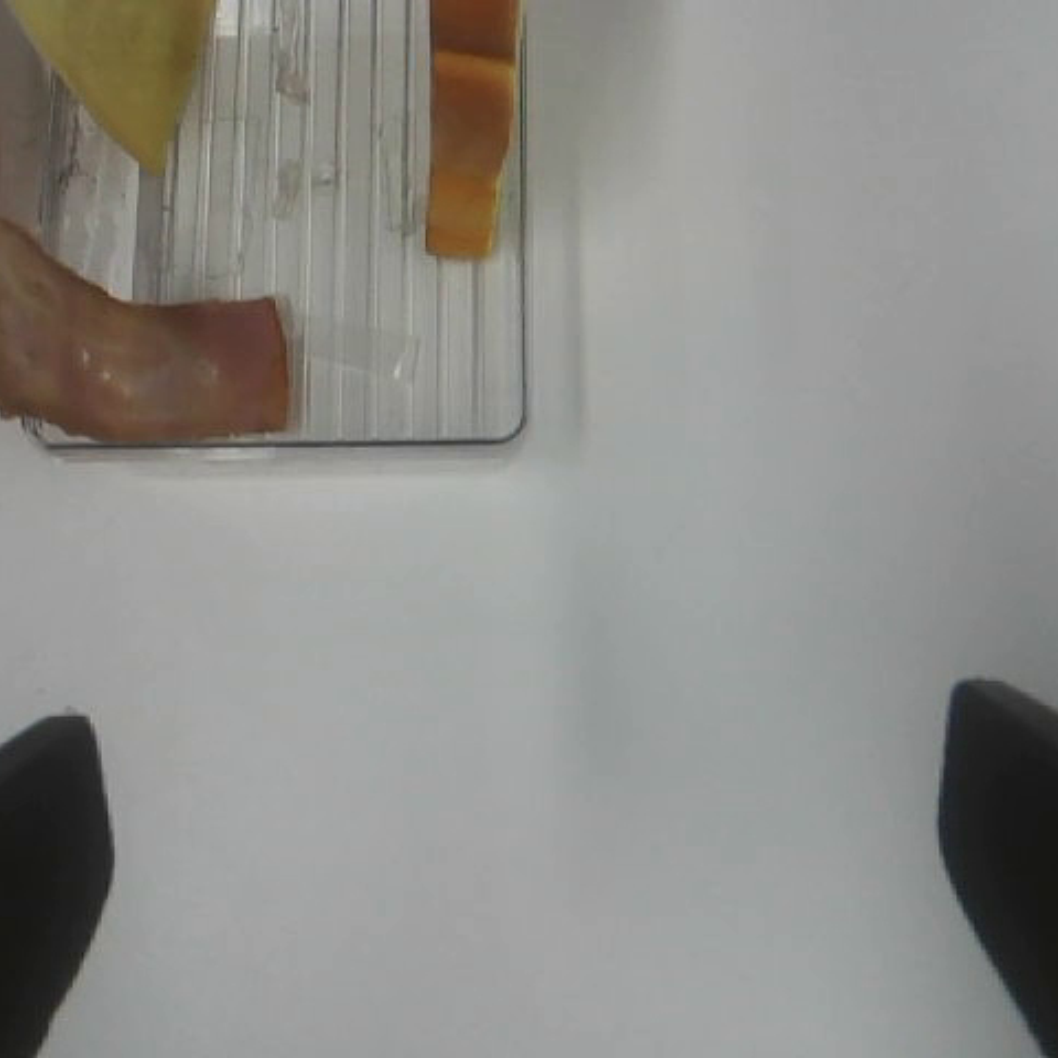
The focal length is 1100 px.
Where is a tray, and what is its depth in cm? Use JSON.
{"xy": [285, 197], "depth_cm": 35.6}
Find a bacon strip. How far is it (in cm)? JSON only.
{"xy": [120, 373], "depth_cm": 32.7}
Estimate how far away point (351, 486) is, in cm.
33.7
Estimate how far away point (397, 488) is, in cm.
33.7
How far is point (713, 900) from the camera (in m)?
0.313
